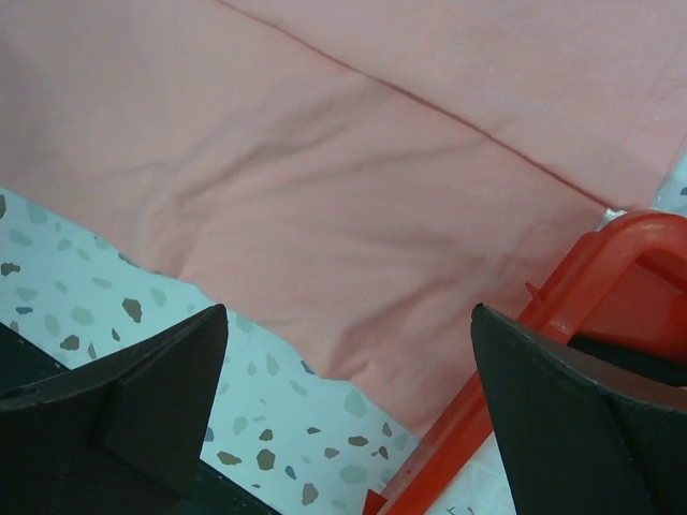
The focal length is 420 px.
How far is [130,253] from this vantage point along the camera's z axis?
0.966 ft

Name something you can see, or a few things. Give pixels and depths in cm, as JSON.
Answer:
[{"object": "red bin", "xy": [542, 311], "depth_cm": 17.9}]

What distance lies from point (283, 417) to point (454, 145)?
0.215 meters

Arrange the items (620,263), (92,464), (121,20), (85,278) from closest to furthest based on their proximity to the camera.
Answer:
(92,464)
(620,263)
(121,20)
(85,278)

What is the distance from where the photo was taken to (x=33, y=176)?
297mm

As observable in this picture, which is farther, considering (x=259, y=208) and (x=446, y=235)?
(x=259, y=208)

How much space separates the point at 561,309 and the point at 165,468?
149mm

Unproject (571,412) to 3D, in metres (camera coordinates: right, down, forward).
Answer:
(0.043, 0.029, 0.082)

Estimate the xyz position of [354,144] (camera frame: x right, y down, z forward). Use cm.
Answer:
(0.2, -7.0, 24.5)

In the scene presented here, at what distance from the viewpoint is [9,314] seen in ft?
1.091

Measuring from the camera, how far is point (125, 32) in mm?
258

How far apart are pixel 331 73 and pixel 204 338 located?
176mm

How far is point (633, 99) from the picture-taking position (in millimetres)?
212

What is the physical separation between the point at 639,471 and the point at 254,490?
0.315 m

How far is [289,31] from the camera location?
0.781 ft

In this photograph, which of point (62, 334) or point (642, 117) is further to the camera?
point (62, 334)

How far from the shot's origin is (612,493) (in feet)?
0.232

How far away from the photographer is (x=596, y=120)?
217mm
